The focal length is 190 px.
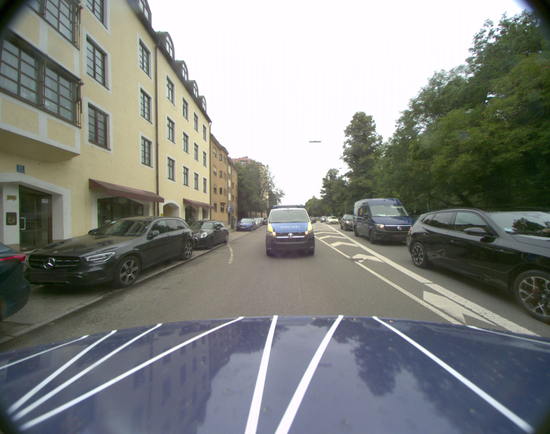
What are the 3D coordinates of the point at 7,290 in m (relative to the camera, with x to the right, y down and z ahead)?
(-3.48, 0.92, 2.50)

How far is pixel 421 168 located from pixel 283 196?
139 ft

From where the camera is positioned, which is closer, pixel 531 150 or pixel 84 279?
pixel 84 279

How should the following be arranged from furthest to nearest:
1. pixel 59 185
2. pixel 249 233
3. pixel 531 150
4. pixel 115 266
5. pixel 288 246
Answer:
pixel 249 233 → pixel 531 150 → pixel 59 185 → pixel 288 246 → pixel 115 266

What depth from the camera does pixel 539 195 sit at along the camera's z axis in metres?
11.6

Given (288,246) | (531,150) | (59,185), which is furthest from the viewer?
(531,150)

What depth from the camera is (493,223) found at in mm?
3839

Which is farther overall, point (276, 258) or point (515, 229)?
point (276, 258)

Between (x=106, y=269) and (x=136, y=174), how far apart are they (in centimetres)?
1067

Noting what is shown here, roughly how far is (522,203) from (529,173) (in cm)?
208

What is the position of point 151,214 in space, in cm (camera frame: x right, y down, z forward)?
(-887, -33, 1376)

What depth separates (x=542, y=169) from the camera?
991 cm

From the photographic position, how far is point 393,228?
927 cm

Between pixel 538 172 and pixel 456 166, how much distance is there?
6.12m

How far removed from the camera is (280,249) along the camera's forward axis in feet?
23.1

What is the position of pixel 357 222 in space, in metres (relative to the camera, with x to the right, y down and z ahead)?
(5.57, 0.20, 13.30)

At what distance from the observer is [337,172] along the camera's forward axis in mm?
58675

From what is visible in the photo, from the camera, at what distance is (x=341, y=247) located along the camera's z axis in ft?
32.1

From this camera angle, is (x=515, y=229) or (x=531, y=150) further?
(x=531, y=150)

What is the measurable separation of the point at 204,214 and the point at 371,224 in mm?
21123

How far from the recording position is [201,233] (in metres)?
9.55

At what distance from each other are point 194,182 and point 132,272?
18511mm

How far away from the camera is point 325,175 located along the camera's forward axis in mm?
59602
